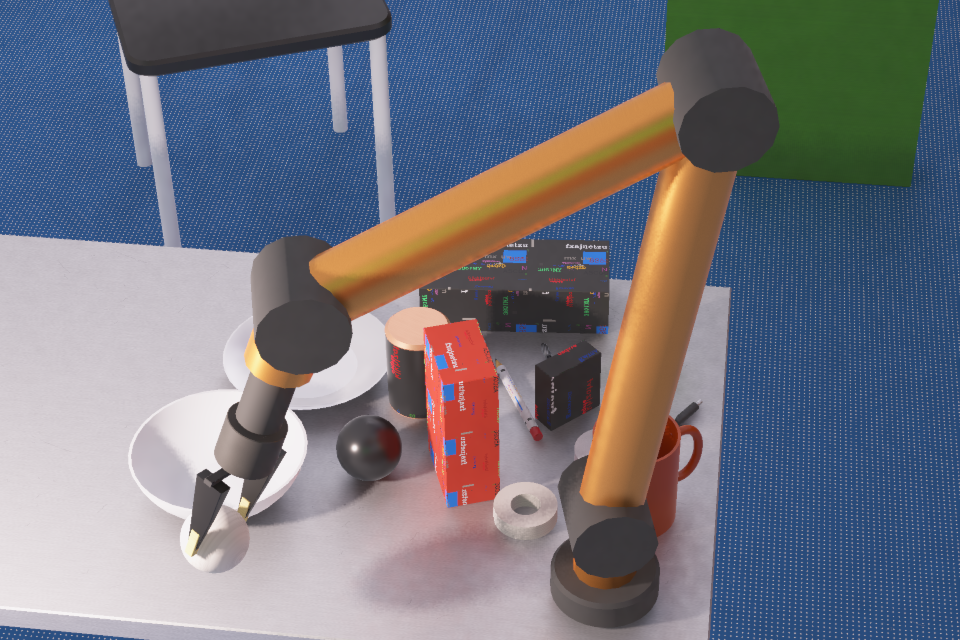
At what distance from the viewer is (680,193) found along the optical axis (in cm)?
166.5

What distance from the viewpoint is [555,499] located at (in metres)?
2.08

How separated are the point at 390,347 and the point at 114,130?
1790 millimetres

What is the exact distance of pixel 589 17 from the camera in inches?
160.98

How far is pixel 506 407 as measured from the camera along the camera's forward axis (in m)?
2.22

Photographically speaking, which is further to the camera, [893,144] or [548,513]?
[893,144]

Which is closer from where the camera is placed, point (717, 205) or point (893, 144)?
point (717, 205)

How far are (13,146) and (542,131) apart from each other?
101.5 centimetres

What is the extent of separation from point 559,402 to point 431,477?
6.53 inches

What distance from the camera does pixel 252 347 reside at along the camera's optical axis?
5.693 feet

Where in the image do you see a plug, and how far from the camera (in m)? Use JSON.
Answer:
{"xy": [688, 412], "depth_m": 2.197}

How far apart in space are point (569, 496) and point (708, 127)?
0.48 m

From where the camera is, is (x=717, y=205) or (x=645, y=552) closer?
(x=717, y=205)

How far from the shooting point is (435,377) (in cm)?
203.0

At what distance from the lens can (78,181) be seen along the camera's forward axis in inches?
144.22

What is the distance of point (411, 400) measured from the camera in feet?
7.17

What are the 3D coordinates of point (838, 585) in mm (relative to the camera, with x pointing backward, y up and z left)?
(-2853, -386, -522)

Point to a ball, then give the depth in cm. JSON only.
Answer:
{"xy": [369, 447], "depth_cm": 208.7}

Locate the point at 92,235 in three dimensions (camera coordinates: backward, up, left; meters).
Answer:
(-3.533, 0.152, 0.699)
